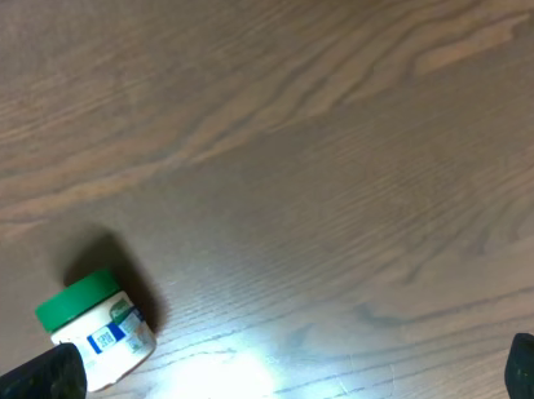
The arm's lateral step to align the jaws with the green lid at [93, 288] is sixteen centimetres left.
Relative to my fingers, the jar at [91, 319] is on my left.
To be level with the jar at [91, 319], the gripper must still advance nineteen centimetres.
